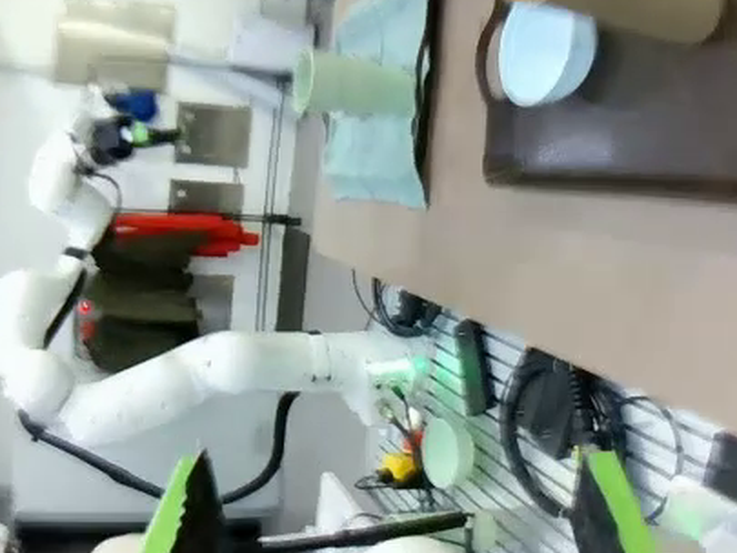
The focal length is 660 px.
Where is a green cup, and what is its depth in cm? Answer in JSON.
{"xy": [332, 82], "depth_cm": 84.9}
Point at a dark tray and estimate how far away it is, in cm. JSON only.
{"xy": [666, 119], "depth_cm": 49.3}
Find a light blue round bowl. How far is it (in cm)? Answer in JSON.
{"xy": [546, 40], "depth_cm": 55.6}
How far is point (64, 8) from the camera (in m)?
3.825
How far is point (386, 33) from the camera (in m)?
0.973
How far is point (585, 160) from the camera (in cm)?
58.8
